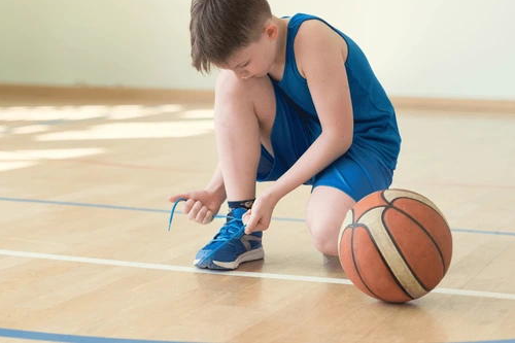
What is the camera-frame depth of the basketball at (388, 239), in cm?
352.4
